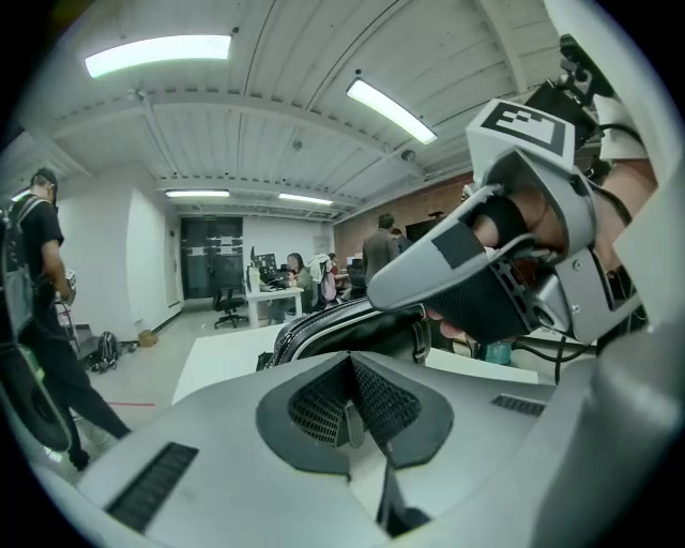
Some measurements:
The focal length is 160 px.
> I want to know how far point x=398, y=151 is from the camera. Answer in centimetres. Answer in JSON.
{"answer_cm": 204.0}
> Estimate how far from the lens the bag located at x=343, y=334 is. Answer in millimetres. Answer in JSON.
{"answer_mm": 158}
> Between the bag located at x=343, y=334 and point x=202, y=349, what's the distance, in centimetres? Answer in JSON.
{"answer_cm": 55.0}
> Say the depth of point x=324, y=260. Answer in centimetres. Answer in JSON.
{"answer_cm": 228.2}
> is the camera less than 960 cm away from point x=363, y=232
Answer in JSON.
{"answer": true}
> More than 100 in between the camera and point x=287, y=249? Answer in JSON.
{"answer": true}
